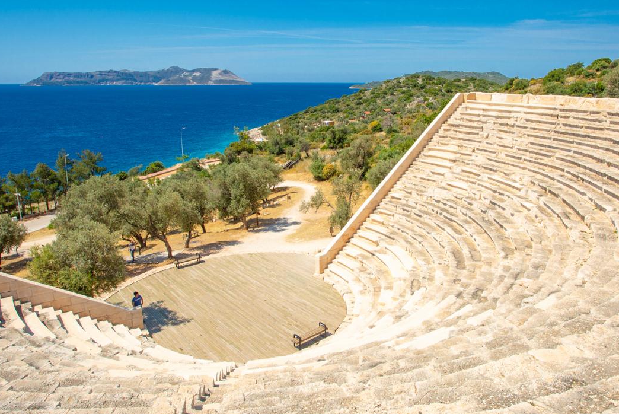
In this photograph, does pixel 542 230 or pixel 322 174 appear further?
pixel 322 174

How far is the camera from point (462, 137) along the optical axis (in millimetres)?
16771

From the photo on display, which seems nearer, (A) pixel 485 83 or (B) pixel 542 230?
(B) pixel 542 230

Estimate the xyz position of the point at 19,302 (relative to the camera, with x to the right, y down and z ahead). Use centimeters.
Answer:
(-714, 233, 1021)

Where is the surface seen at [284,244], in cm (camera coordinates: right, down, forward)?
(-111, 177, 1874)

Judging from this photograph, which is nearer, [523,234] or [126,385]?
[126,385]

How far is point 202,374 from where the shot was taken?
684 cm

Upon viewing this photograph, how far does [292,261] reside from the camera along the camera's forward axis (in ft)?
53.6

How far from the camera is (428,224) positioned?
12966mm

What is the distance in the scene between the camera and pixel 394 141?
3209cm

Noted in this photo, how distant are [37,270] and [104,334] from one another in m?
4.04

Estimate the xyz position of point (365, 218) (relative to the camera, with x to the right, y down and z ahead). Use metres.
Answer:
(2.26, 0.43, 15.09)

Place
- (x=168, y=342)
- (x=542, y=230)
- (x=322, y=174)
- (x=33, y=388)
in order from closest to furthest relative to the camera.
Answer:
1. (x=33, y=388)
2. (x=542, y=230)
3. (x=168, y=342)
4. (x=322, y=174)

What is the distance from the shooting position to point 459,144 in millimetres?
16435

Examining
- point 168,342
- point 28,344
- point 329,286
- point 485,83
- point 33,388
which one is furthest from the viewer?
point 485,83

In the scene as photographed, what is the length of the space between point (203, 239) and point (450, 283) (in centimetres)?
1496

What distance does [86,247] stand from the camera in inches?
499

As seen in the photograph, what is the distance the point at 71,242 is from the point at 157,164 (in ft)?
134

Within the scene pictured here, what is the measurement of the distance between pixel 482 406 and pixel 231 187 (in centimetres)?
1902

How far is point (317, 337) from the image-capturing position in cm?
1096

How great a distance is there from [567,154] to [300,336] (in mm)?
10458

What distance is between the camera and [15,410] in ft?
15.5

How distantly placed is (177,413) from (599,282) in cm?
630
